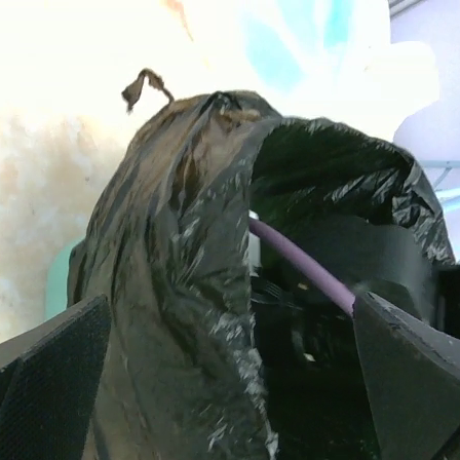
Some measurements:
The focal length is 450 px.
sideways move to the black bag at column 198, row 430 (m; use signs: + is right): -0.014
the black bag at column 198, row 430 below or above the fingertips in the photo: below
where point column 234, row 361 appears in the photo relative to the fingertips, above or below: below
